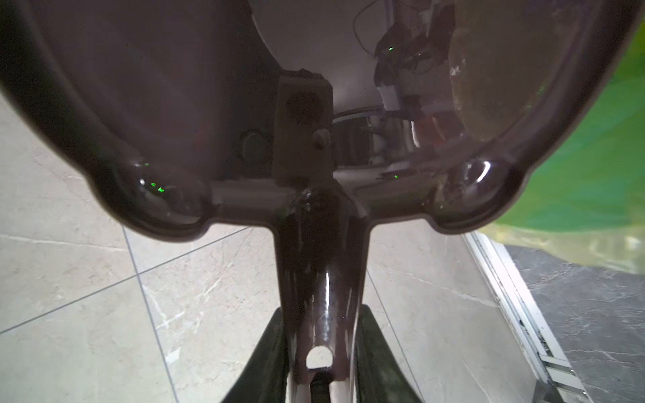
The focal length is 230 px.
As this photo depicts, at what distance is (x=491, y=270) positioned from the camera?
400 mm

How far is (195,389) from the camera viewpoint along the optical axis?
23.2 centimetres

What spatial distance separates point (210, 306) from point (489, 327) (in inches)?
18.19

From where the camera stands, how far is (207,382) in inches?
9.33

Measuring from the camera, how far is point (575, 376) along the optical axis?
1.037ft

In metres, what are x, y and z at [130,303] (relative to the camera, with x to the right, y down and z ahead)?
(-0.199, 0.108, 0.233)

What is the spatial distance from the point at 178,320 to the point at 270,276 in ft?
0.342

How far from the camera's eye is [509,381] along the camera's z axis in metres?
0.382

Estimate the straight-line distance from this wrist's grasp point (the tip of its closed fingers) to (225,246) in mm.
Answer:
223

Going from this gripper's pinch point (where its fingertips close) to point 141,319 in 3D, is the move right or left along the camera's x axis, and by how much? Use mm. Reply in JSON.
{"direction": "left", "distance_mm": 186}

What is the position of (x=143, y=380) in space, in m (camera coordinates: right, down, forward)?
(-0.175, 0.172, 0.220)

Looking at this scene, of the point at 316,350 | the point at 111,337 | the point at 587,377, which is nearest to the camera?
the point at 316,350

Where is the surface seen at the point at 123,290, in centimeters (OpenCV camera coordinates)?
(-20.7, 9.6, 23.4)

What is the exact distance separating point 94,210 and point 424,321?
457mm

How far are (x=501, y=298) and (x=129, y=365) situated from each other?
54.1 centimetres

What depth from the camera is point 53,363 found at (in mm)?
202

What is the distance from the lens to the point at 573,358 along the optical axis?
1.005 ft

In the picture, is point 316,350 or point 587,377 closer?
point 316,350

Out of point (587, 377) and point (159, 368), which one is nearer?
point (159, 368)

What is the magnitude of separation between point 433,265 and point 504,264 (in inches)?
3.93

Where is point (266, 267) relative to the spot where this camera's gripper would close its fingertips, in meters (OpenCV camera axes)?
(-0.071, 0.040, 0.197)

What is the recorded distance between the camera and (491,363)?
381mm

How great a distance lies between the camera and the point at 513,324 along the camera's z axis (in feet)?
1.296

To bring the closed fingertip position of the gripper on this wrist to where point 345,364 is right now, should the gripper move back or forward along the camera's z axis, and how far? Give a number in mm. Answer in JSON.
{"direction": "back", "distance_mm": 32}

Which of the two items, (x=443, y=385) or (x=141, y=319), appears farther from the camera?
(x=443, y=385)

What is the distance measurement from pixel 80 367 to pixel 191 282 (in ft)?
0.341

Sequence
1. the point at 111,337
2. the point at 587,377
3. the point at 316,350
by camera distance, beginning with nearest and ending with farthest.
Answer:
the point at 316,350
the point at 111,337
the point at 587,377
